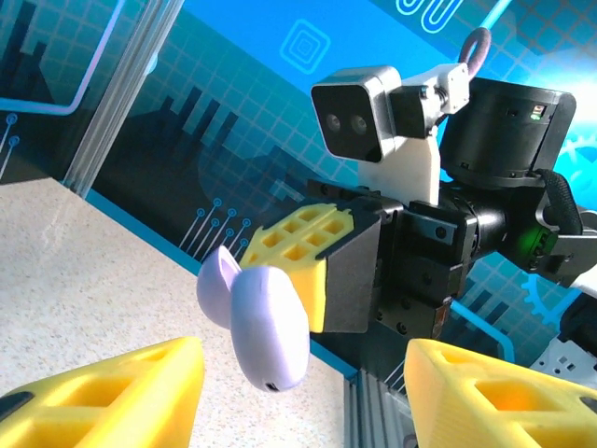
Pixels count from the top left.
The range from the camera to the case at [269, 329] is 115 millimetres.
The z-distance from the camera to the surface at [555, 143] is 229 millimetres.
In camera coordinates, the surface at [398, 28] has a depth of 633 millimetres.
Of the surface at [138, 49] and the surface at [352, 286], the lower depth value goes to the surface at [352, 286].
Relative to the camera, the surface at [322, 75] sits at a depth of 668 millimetres.
